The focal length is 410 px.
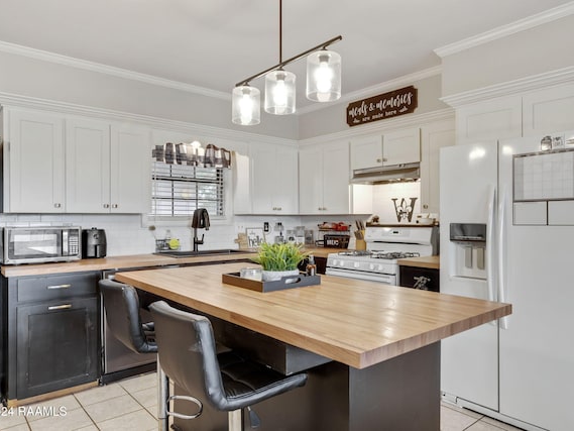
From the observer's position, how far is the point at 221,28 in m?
3.02

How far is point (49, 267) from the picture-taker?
308cm

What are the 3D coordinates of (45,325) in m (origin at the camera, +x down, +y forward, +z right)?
(0.80, 3.05, -1.74)

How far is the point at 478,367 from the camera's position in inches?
106

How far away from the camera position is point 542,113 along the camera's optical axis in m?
2.76

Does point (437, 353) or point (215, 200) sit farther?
point (215, 200)

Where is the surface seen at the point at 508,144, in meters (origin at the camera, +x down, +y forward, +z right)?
(-0.45, 2.58, 1.41)

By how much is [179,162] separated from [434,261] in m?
2.62

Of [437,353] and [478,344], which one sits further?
[478,344]

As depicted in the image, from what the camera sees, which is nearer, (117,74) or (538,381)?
(538,381)

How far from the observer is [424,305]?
167 cm

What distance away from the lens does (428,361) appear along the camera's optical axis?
1.75m

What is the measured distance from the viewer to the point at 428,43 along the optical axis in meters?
3.23

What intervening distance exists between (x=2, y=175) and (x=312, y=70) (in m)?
2.68

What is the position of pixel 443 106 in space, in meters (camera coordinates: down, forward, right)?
(-0.98, 3.67, 1.40)

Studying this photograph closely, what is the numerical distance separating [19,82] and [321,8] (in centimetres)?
247

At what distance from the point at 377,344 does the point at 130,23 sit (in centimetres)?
284

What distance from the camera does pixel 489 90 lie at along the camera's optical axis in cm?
299

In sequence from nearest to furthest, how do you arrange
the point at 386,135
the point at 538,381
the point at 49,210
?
the point at 538,381 < the point at 49,210 < the point at 386,135

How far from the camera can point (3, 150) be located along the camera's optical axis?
326 centimetres

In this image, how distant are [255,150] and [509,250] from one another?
2974 mm

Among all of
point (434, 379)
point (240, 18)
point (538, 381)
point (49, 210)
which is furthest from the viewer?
point (49, 210)

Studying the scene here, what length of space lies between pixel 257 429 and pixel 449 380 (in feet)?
5.39
